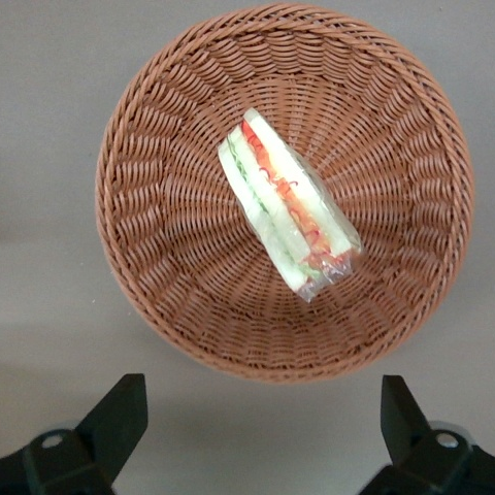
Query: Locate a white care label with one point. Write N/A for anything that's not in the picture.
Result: N/A
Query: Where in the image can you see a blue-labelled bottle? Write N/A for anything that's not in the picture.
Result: N/A
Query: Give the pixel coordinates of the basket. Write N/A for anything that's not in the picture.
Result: 149,268
